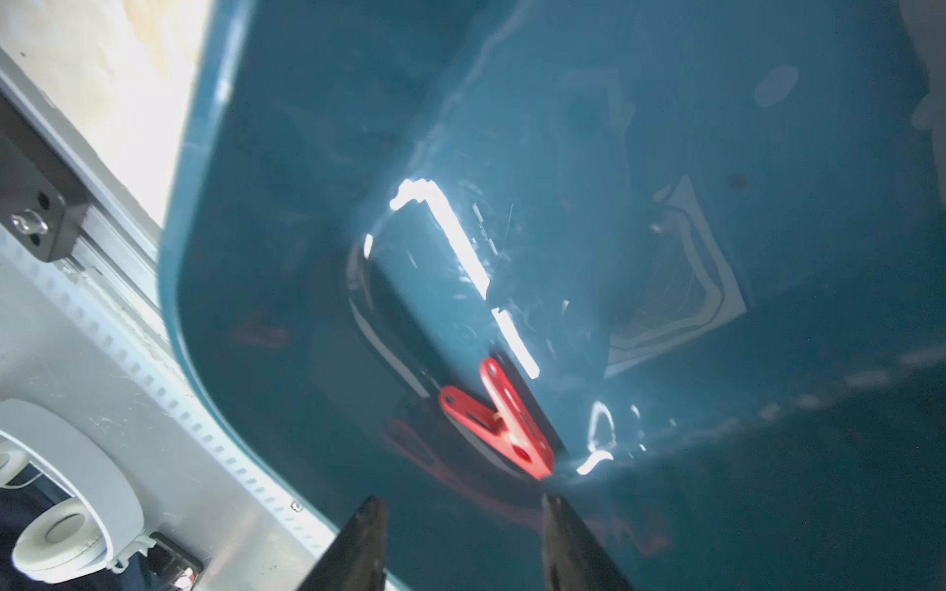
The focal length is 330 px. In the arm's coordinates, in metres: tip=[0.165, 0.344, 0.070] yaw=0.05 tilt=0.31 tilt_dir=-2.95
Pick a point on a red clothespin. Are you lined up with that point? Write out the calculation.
Red clothespin: pixel (504, 427)
Where the gripper would land: (501, 392)
Gap right in the picture ≈ 0.002 m
Gap up in the picture ≈ -0.017 m
Picture right, in the arm's axes = (cos(yaw), sin(yaw)) = (cos(0.05), sin(0.05)) = (0.999, 0.050)
Picture up, in the arm's axes = (-sin(yaw), cos(yaw)) = (-0.050, 0.999)
Move = gap right · picture right + gap up · picture up = 0.002 · (0.999, 0.050) + (-0.017) · (-0.050, 0.999) = (0.003, -0.017) m
Target = tip + move = (0.165, 0.344) + (0.003, -0.017) = (0.168, 0.327) m
Distance to move = √(0.003² + (-0.017)²) = 0.017 m
Lined up (within 0.02 m)? 0.017 < 0.02, so yes
